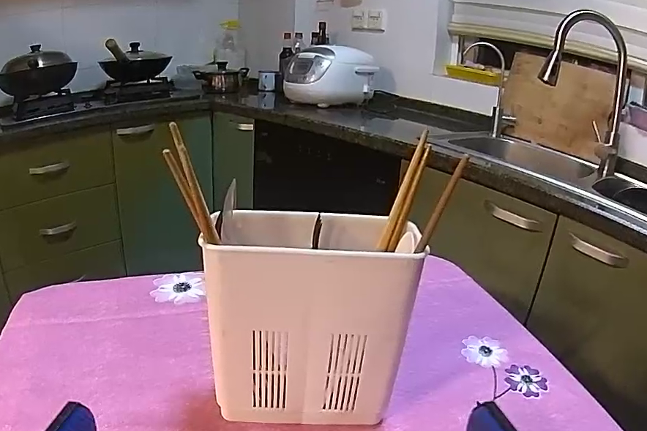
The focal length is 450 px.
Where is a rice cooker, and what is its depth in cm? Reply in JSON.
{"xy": [328, 75], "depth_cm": 134.3}
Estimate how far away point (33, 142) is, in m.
1.25
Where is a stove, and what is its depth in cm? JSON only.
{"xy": [64, 105], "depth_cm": 140.8}
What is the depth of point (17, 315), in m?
0.46
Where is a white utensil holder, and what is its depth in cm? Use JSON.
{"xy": [307, 332], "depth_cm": 29.9}
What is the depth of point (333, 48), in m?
1.36
